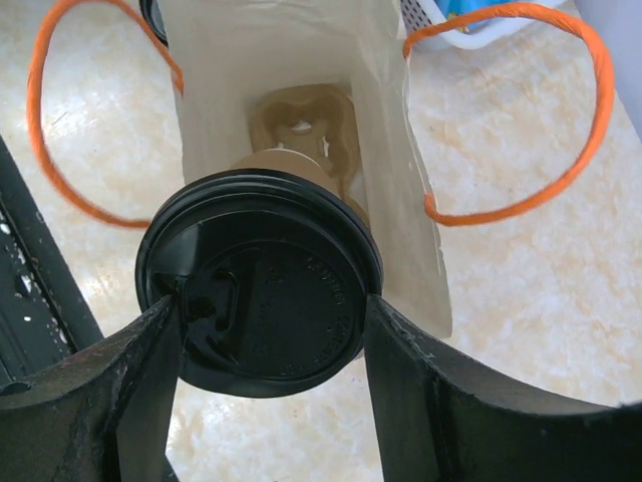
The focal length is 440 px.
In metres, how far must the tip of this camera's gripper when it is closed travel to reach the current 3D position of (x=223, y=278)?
0.020

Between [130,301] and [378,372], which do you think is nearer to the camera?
[378,372]

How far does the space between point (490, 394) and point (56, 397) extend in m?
0.069

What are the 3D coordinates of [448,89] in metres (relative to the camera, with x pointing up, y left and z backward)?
(0.184, -0.155, -0.543)

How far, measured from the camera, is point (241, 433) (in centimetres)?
46.1

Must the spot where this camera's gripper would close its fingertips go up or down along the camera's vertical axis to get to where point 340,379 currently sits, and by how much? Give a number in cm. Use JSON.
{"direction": "down", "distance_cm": 13.4}

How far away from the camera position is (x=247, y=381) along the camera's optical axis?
0.499 ft

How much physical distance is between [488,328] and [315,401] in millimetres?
225

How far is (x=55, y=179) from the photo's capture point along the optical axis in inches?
16.97

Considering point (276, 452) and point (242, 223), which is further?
point (276, 452)

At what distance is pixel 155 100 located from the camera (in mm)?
461

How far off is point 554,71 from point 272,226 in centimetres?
58.4

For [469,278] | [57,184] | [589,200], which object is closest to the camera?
[57,184]

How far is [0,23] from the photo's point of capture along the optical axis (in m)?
0.429

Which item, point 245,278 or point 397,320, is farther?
point 245,278

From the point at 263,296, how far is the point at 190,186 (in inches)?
1.70

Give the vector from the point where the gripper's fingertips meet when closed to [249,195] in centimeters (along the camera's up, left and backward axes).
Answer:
(3.6, 0.7, 1.3)

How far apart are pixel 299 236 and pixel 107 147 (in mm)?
393

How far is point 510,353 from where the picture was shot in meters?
0.541

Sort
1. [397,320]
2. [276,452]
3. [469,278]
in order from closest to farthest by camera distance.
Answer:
[397,320] < [276,452] < [469,278]

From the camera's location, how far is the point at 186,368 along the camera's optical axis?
14.9cm

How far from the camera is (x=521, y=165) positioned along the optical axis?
560mm

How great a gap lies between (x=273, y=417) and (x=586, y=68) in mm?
589

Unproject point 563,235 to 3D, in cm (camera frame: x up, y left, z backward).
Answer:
(0.7, -30.4, -56.8)

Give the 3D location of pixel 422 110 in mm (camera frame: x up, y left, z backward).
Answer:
(156, -121, -533)

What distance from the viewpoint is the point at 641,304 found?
23.17 inches

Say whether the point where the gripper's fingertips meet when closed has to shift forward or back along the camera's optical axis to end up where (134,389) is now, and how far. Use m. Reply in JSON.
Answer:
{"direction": "back", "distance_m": 0.058}
